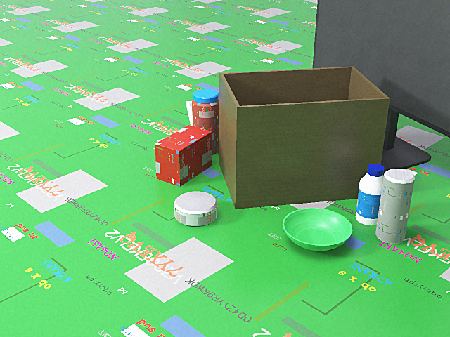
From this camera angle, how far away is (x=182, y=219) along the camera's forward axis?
3.868ft

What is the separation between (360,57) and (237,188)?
1.597 ft

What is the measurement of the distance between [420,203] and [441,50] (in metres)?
0.313

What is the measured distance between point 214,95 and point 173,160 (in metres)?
0.199

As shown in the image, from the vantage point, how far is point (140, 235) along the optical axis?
1.155 meters

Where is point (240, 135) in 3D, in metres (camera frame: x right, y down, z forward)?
(0.030, -0.063, 1.167)

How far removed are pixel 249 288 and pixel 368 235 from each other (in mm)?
280

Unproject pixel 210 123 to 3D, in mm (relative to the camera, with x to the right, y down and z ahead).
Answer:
(-33, -104, 1412)

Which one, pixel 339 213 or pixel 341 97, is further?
pixel 341 97

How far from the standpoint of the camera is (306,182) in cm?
124.2

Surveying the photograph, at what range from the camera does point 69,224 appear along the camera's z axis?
1.187 meters

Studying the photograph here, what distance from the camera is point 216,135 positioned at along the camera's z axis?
1436mm

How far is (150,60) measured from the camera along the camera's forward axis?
6.905 ft

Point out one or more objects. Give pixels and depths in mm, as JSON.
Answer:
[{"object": "can", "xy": [195, 208], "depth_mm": 1174}, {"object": "jar", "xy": [207, 114], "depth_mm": 1400}]

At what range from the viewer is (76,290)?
1.010 metres

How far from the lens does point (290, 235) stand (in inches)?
43.28

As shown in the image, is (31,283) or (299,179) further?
(299,179)

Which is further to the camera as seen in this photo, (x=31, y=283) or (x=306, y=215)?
(x=306, y=215)
